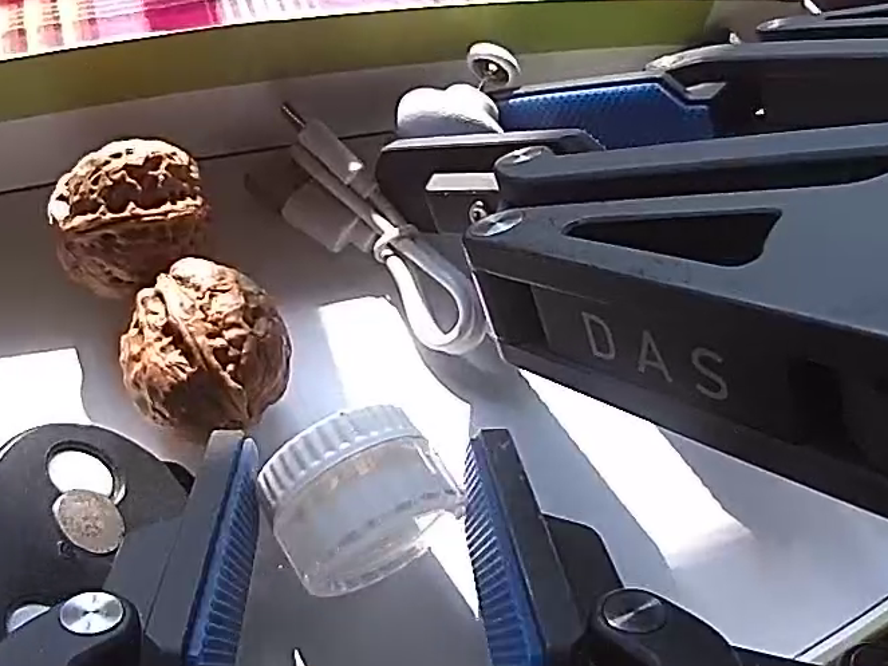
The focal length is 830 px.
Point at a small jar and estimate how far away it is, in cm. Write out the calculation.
Location: (355, 487)
Endpoints: (279, 543), (433, 450)
Size in the image = sqrt((433 - 279)**2 + (543 - 450)**2) = 180 px
Real size ~ 2.5 cm
Depth = focal length * real size / size in the image = 830 * 2.5 / 180 = 11.5 cm
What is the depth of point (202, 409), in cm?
12.5
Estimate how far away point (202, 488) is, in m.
0.10
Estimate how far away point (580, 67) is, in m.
0.20
